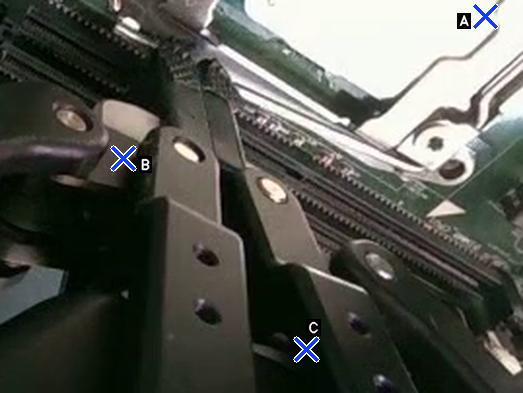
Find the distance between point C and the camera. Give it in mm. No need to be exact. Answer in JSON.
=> {"result_mm": 95}
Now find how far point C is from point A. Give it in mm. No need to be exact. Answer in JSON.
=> {"result_mm": 83}
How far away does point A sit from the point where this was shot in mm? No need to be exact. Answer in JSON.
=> {"result_mm": 149}
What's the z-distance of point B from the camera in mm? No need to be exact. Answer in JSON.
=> {"result_mm": 117}
